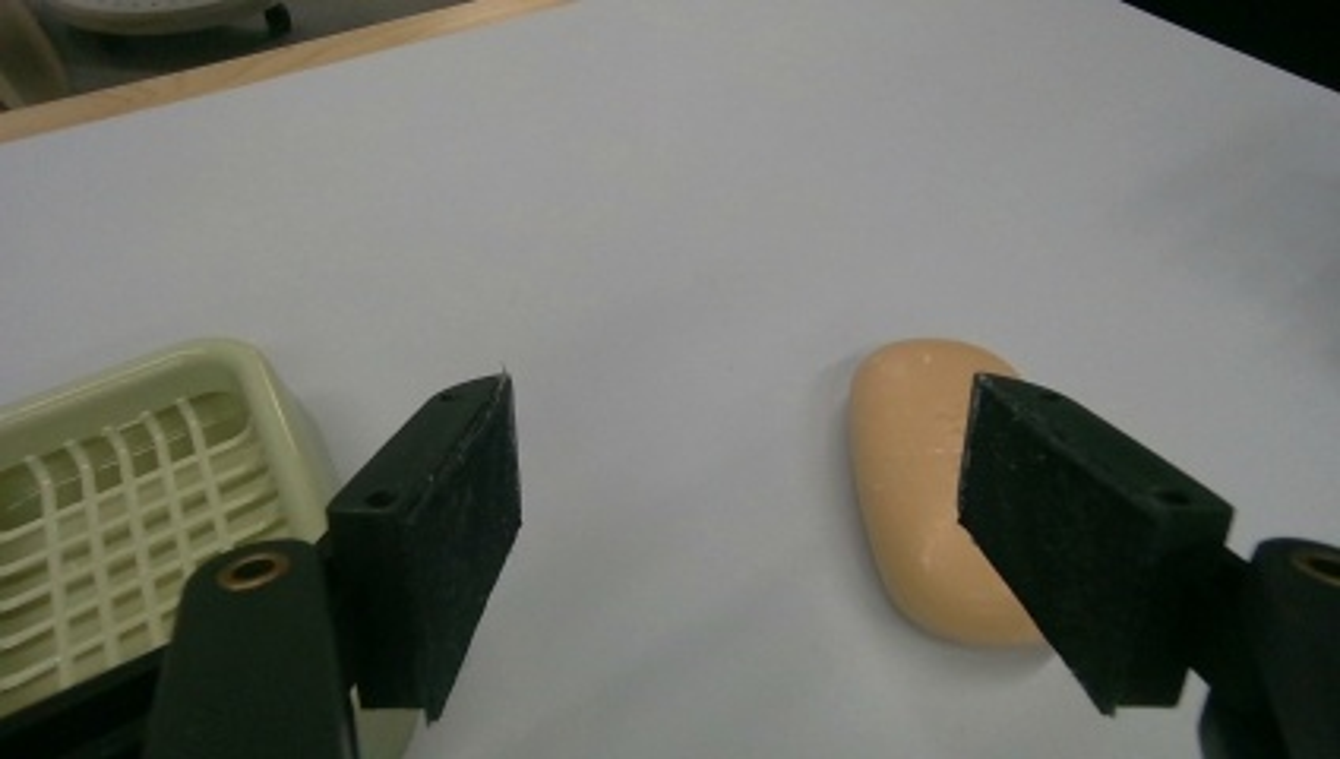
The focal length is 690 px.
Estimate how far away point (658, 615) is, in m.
0.177
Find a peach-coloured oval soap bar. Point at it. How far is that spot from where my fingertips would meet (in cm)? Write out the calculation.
Where the fingertips would meet: pixel (728, 425), depth ~ 11.4 cm
Peach-coloured oval soap bar: pixel (946, 589), depth ~ 16.5 cm
Forward = object depth - fingertip depth = 16.5 - 11.4 = 5.1 cm
Right of the fingertips ~ 5.7 cm
Down from the fingertips ~ 4.3 cm
Straight-line distance = sqrt(forward**2 + right**2 + down**2) = sqrt(5.1**2 + 5.7**2 + 4.3**2) = 8.8 cm
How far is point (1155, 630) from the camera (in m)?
0.068
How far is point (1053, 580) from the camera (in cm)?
8.1
